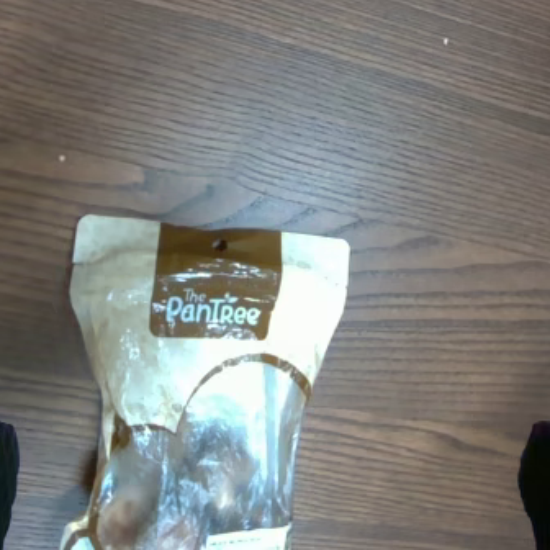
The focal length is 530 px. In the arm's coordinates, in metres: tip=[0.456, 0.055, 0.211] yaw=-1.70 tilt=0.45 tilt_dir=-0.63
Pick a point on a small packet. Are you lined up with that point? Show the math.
Small packet: at (208, 306)
Going straight down, the gripper lands at: (178, 296)
Error right in the picture: about 0.017 m
Error up in the picture: about -0.006 m
Picture right, in the arm's axes = (cos(yaw), sin(yaw)) = (cos(-1.70), sin(-1.70)) = (-0.129, -0.992)
Picture up, in the arm's axes = (-sin(yaw), cos(yaw)) = (0.992, -0.129)
Move = error right * picture right + error up * picture up = 0.017 * (-0.129, -0.992) + (-0.006) * (0.992, -0.129) = (-0.008, -0.016) m
Goal = tip + move = (0.456, 0.055) + (-0.008, -0.016) = (0.448, 0.039) m
Length of the move = sqrt((-0.008)^2 + (-0.016)^2) = 0.018 m
Lined up (within 0.02 m)? 0.018 < 0.02, so yes
